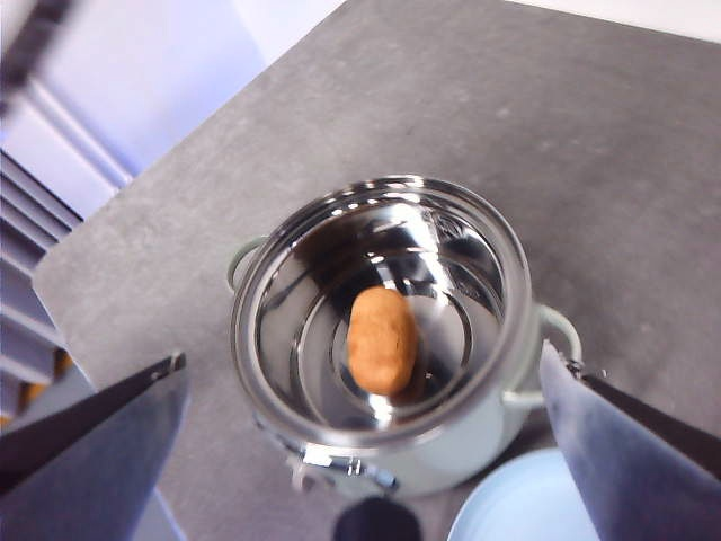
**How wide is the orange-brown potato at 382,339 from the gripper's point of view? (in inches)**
2.3 in.

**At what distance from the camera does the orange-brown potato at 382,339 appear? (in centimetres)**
39.9 cm.

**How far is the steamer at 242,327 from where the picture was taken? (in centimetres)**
41.1 cm.

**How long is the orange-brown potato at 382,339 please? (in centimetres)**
9.0 cm.

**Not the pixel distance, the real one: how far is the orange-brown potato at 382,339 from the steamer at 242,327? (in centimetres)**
11.4 cm.

